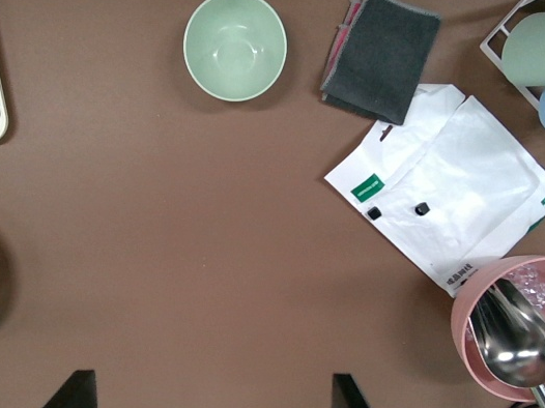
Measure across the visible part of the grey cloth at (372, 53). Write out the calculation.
True size ~ 10.7 cm
Edge pixels: (344, 42), (420, 73)
Size in the image = sqrt((420 - 344)**2 + (73 - 42)**2) = 82 px
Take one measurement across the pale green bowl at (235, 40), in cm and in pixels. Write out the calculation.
True size ~ 12.1 cm
Edge pixels: (183, 46), (286, 46)
Size in the image = 286 - 183 = 103 px
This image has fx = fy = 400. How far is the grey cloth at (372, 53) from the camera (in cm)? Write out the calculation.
Distance = focal length * true size / size in the image = 400 * 10.7 / 82 = 52.2 cm
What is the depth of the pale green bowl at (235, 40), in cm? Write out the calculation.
Distance = focal length * true size / size in the image = 400 * 12.1 / 103 = 47.0 cm
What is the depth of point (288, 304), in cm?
59.2
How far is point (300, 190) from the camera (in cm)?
55.7
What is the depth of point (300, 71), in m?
0.524
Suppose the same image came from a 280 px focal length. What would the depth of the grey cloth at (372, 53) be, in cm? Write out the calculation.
Distance = focal length * true size / size in the image = 280 * 10.7 / 82 = 36.5 cm
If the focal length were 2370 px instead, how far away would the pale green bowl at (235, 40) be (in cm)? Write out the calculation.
Distance = focal length * true size / size in the image = 2370 * 12.1 / 103 = 278.4 cm
